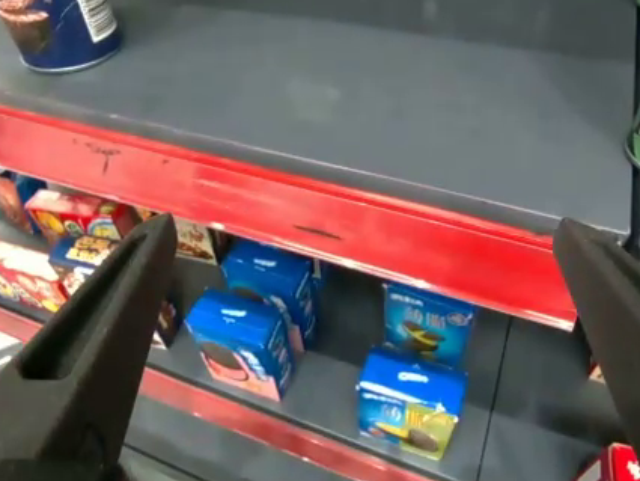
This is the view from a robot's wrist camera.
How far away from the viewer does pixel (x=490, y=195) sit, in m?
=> 0.223 meters
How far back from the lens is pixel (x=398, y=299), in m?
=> 0.537 meters
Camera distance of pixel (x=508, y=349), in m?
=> 0.590 meters
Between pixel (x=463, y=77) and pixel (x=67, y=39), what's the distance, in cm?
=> 24.5 centimeters
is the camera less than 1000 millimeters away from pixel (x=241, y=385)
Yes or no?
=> yes
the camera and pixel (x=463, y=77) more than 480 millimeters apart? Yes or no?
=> no
